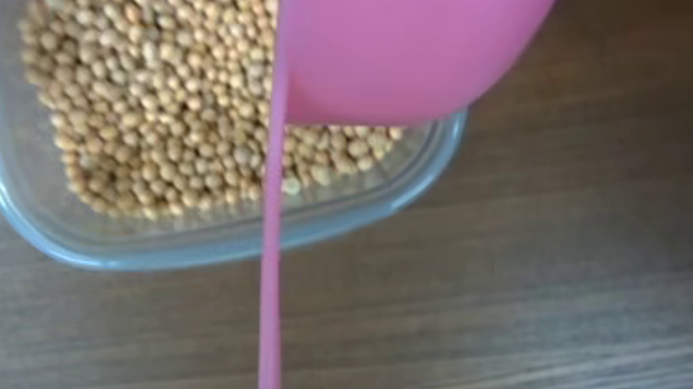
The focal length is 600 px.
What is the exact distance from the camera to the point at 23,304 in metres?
0.26

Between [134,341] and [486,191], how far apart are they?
178 mm

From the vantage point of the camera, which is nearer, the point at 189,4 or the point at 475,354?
the point at 189,4

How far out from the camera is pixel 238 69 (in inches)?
8.92

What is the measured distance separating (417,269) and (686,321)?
130mm

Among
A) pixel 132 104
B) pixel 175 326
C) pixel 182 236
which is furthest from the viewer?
pixel 175 326

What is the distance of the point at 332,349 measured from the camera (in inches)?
11.20

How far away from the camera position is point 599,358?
0.30m

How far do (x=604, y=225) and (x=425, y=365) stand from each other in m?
0.10

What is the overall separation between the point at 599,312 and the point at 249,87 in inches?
7.63

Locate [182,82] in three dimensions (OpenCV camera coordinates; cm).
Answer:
(-6.3, -4.3, 22.8)

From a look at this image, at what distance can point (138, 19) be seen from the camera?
0.696 feet

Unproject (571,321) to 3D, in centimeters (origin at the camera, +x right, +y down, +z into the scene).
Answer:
(10.5, 6.0, 29.5)

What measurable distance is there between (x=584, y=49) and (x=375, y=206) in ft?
0.44

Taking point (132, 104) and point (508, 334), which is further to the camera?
point (508, 334)

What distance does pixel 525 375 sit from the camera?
0.975ft

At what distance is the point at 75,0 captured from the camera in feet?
0.66

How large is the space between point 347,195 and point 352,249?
7.3cm

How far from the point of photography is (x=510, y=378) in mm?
296

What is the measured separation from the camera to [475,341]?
292mm

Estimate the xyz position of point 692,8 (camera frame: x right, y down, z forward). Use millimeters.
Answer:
(143, -77, 277)

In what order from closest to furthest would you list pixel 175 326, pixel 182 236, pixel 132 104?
pixel 182 236
pixel 132 104
pixel 175 326

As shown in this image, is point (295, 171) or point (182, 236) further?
point (295, 171)
